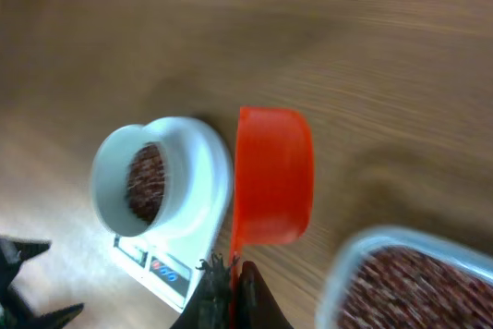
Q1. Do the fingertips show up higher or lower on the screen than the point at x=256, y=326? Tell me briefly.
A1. In the image, the fingertips appear higher than the point at x=256, y=326.

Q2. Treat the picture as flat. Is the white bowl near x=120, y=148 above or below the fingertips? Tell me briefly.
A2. In the picture, the white bowl near x=120, y=148 is above the fingertips.

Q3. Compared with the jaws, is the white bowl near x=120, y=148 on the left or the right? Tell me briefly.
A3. Left!

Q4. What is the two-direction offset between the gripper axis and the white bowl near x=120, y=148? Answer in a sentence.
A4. It's 5.5 inches left and 2.2 inches down.

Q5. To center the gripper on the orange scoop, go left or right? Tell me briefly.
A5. Looks like right.

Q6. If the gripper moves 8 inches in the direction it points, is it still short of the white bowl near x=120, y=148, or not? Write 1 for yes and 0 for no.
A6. 1

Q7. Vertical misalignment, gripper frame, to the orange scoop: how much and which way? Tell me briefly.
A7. 0.9 inches up in the wrist view.

